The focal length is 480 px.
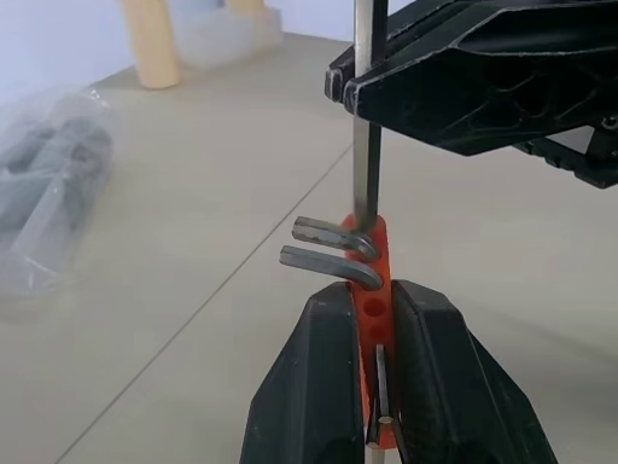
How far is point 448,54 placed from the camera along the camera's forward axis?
7.5cm

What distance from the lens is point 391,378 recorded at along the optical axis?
0.082 metres

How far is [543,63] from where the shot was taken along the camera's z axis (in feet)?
0.268

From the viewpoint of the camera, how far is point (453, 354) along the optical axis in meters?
0.066

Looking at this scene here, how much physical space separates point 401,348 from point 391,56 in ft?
0.165

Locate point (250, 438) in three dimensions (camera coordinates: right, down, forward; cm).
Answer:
(-0.8, 2.7, 6.1)

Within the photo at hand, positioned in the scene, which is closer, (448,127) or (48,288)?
(448,127)

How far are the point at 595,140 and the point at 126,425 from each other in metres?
0.269

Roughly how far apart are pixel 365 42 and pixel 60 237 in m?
0.389

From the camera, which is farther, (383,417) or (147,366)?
(147,366)

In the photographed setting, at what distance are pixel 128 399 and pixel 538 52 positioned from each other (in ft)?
0.926

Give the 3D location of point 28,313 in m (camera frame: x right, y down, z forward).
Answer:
(-0.201, 0.059, 0.342)

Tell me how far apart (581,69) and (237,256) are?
1.028ft

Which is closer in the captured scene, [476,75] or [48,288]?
[476,75]

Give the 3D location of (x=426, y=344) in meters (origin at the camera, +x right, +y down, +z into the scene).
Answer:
(0.017, 0.017, 0.068)

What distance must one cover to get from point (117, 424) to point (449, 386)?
0.261 m

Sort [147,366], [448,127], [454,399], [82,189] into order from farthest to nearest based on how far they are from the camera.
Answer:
1. [82,189]
2. [147,366]
3. [448,127]
4. [454,399]

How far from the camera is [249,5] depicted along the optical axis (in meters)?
0.731

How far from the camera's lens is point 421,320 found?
0.072m

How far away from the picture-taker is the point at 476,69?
77 mm

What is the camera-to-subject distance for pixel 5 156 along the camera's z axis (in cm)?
45.8

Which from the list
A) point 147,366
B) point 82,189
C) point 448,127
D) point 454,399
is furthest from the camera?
point 82,189

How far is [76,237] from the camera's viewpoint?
1.316 feet
